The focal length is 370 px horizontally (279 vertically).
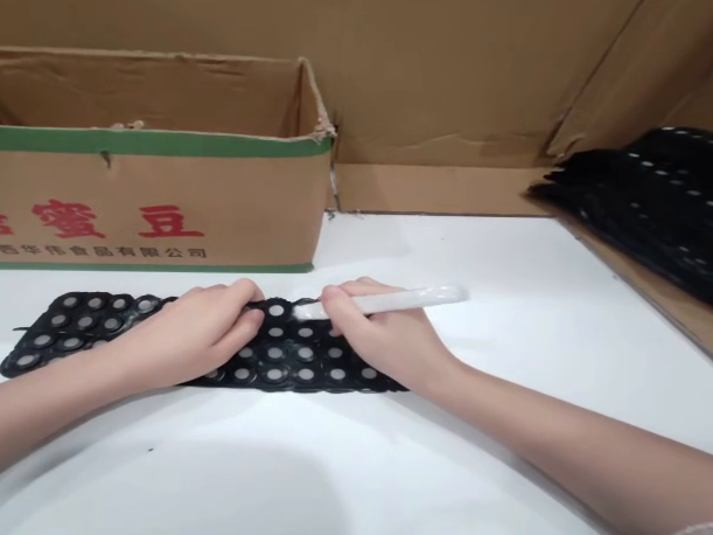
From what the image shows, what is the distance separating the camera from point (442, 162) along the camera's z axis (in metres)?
0.609

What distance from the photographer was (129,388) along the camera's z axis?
18.8cm

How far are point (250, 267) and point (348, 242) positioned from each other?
5.19 inches

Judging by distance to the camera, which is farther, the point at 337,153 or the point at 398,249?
the point at 337,153

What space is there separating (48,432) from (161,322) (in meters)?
0.099

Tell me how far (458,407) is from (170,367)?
0.570ft

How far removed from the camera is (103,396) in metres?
0.180

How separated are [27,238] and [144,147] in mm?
166

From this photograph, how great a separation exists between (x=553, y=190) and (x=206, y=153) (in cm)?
46.5

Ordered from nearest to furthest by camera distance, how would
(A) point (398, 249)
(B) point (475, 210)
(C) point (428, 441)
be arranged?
(C) point (428, 441), (A) point (398, 249), (B) point (475, 210)

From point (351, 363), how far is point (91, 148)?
0.263 m

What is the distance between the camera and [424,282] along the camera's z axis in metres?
0.382

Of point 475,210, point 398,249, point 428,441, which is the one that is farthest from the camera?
point 475,210

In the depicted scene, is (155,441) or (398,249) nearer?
(155,441)

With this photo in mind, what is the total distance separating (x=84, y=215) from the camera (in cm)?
26.3

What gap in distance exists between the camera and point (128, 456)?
18.5 cm

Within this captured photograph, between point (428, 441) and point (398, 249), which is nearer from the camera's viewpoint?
point (428, 441)

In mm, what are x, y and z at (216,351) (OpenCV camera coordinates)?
(-88, 70, 215)

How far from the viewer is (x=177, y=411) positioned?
0.214 metres

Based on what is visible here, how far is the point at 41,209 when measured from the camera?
25.3 centimetres

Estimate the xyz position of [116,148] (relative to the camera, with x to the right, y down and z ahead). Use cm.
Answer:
(-15.5, -10.3, 22.6)

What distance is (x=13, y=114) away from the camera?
0.431 metres

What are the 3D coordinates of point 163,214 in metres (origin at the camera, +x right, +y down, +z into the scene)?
(-0.150, -0.055, 0.271)
